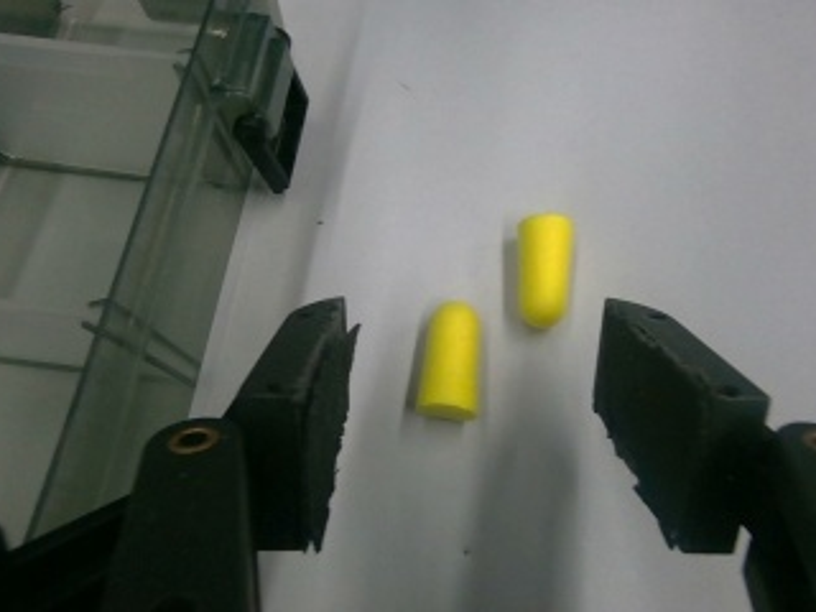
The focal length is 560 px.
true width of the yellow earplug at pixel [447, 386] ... 1.1 centimetres
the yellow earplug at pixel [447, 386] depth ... 10.9 centimetres
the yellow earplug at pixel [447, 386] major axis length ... 2.4 centimetres
